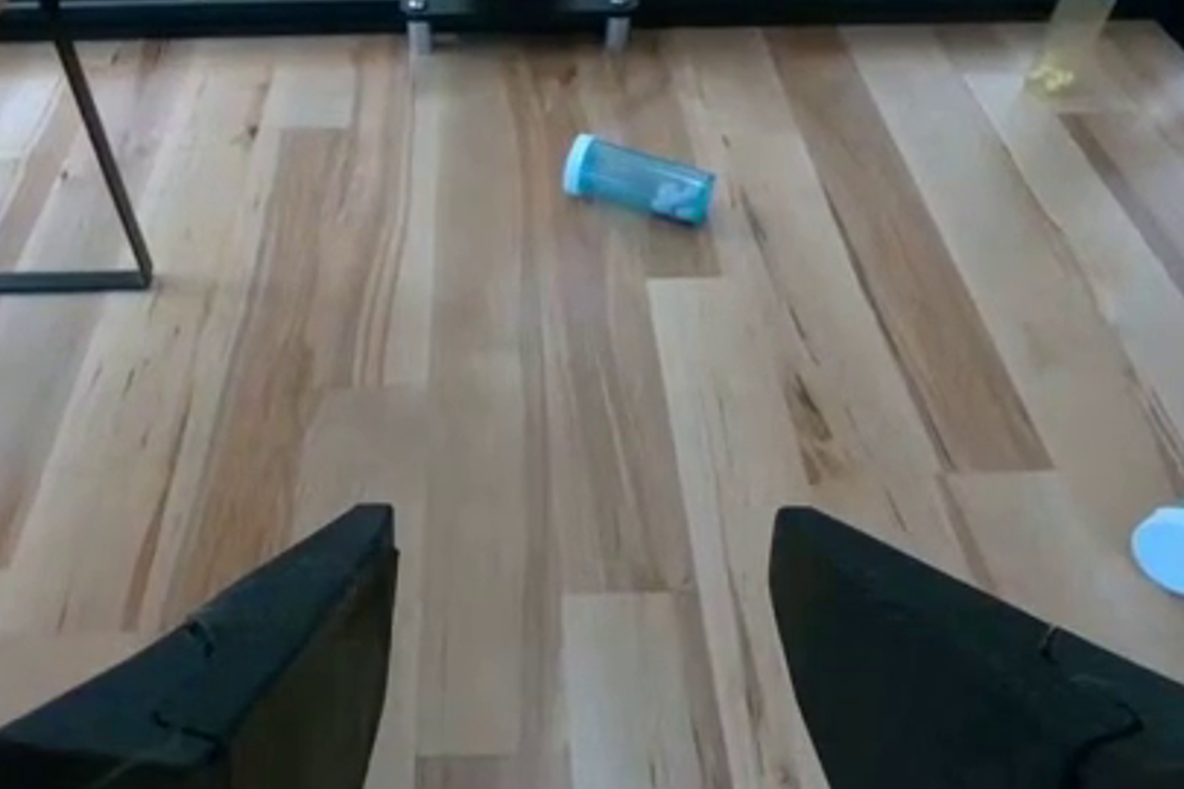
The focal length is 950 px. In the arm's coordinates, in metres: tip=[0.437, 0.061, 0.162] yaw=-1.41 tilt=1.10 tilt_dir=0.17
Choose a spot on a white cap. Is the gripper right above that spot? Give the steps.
White cap: pixel (1182, 544)
Where the gripper would land: below the image
Gap right in the image ≈ 0.190 m
Gap up in the image ≈ 0.100 m
Image right, in the arm's axes = (cos(yaw), sin(yaw)) = (cos(-1.41), sin(-1.41)) = (0.160, -0.987)
Image up, in the arm's axes = (-sin(yaw), cos(yaw)) = (0.987, 0.160)
Move = gap right × image right + gap up × image up = 0.190 × (0.160, -0.987) + 0.100 × (0.987, 0.160) = (0.129, -0.172) m
Goal = tip + move = (0.437, 0.061) + (0.129, -0.172) = (0.566, -0.111) m
Length of the move = √(0.129² + (-0.172)²) = 0.215 m
Lined up (within 0.02 m)? 0.215 ≥ 0.02, so no
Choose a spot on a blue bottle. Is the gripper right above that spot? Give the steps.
Blue bottle: pixel (615, 173)
Where the gripper would land: below the image
Gap right in the image ≈ 0.030 m
Gap up in the image ≈ 0.288 m
Image right, in the arm's axes = (cos(yaw), sin(yaw)) = (cos(-1.41), sin(-1.41)) = (0.160, -0.987)
Image up, in the arm's axes = (-sin(yaw), cos(yaw)) = (0.987, 0.160)
Move = gap right × image right + gap up × image up = 0.030 × (0.160, -0.987) + 0.288 × (0.987, 0.160) = (0.289, 0.016) m
Goal = tip + move = (0.437, 0.061) + (0.289, 0.016) = (0.726, 0.077) m
Length of the move = √(0.289² + 0.016²) = 0.289 m
Lined up (within 0.02 m)? 0.289 ≥ 0.02, so no
